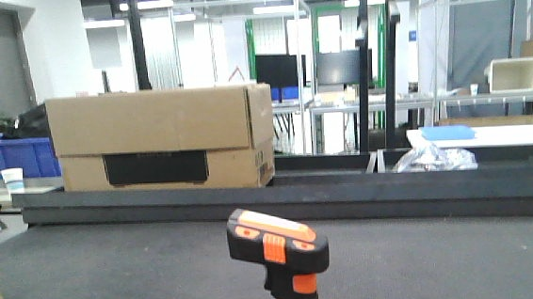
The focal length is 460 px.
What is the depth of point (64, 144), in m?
1.09
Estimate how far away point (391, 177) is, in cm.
103.4
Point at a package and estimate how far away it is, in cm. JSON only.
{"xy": [205, 136], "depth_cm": 103.8}
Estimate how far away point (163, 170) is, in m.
1.12
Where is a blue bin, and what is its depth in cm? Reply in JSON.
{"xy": [32, 154], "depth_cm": 198.6}
